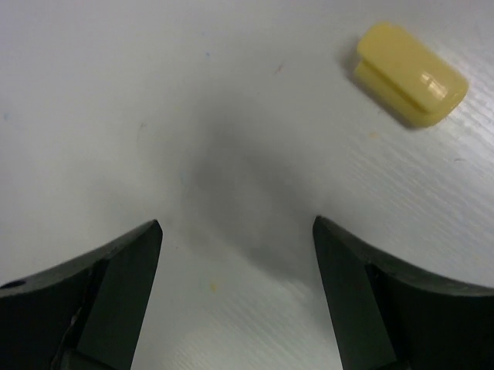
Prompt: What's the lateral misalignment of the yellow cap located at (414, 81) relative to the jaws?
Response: Right: 6.8 cm.

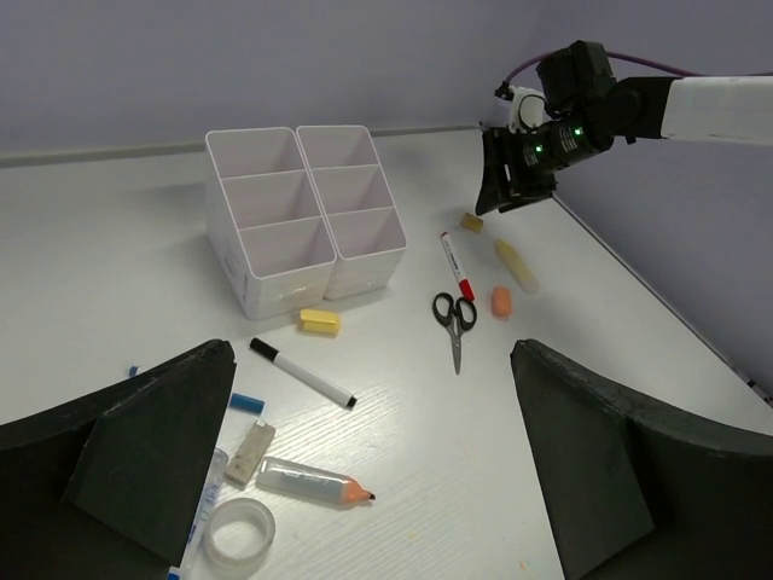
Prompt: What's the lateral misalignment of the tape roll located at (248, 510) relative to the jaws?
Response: Left: 10.8 cm.

